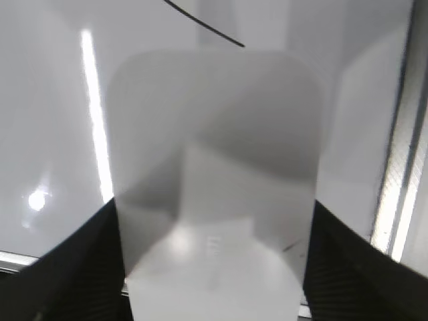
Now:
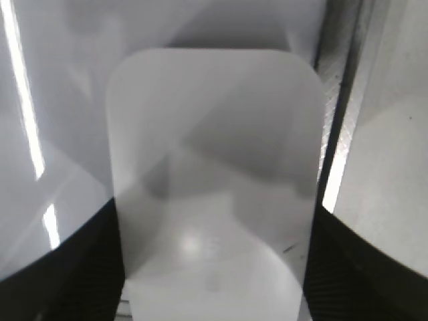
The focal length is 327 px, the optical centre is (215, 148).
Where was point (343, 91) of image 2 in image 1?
[411, 149]
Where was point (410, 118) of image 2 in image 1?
out of view
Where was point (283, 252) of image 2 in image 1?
moved
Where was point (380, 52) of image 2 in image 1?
out of view
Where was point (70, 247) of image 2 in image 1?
on the gripper
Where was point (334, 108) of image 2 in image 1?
[405, 160]
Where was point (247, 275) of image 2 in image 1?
hidden
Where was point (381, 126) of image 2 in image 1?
out of view
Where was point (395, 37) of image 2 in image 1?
out of view
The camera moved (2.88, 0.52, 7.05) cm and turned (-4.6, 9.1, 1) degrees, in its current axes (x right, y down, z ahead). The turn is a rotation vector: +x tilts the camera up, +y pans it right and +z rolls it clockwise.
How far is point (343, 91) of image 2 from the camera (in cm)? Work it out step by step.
Same point in image 1: (411, 149)
Lens distortion: small
With the camera's turn undone = (411, 149) rotated by (4.6, -9.1, -1) degrees = (346, 121)
Parallax in y = 121 − 91 = 30 px
Pixels from centre = 121 − 148 = -27 px
Depth = (focal length × move down − pixels from centre × move ahead) / parallax = (327 × 0.52 − (-27) × 7.05) / 30 = (170.04 − (-190.35)) / 30 = 360.39 / 30 = 12.0 cm
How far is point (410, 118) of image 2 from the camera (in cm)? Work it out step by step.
Same point in image 1: out of view, so can't triangulate
Depth by eye ≈ 13.0 cm
